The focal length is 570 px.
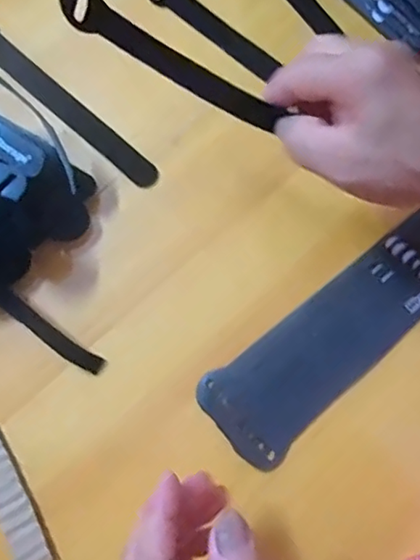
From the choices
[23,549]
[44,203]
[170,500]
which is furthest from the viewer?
[44,203]

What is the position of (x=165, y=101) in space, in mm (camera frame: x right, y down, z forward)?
(-60, -239, 749)

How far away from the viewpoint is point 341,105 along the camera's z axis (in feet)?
0.835

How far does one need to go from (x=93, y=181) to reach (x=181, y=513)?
0.729 feet

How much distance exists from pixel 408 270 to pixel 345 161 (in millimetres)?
126

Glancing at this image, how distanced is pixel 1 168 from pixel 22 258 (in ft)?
0.192

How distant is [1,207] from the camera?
1.167 ft

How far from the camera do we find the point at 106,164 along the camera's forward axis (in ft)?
1.283

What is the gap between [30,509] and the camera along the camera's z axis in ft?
1.107

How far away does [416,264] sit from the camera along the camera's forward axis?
355mm

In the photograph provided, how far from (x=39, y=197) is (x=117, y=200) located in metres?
0.050

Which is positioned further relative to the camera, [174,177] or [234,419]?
[174,177]

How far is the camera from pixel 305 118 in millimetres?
275

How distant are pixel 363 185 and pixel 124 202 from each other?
7.07 inches

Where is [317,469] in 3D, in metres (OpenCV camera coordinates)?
(0.065, 0.114, 0.350)

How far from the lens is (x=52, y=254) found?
0.370m

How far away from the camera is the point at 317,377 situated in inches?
13.95

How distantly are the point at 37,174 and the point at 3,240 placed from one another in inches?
1.82

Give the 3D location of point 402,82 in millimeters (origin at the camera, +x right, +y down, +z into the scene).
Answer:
(84, -86, 240)

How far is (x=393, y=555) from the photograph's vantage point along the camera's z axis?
1.101 ft

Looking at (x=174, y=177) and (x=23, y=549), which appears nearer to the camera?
(x=23, y=549)

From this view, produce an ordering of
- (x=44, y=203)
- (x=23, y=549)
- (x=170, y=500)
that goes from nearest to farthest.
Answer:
1. (x=170, y=500)
2. (x=23, y=549)
3. (x=44, y=203)

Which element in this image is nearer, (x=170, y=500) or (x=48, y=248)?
(x=170, y=500)
